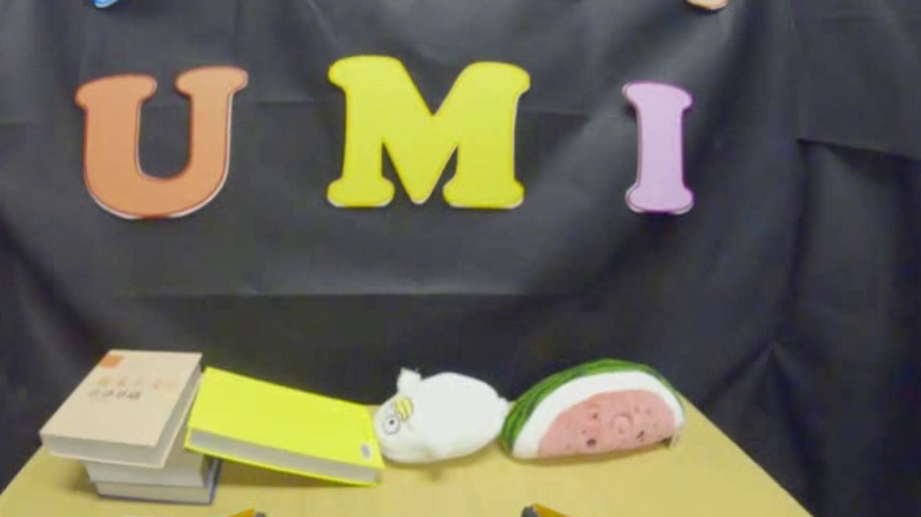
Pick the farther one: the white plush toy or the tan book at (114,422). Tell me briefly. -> That's the white plush toy.
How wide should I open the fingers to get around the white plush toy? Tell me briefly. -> Close to 185 mm.
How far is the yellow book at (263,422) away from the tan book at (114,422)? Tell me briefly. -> Straight line: 190 mm.
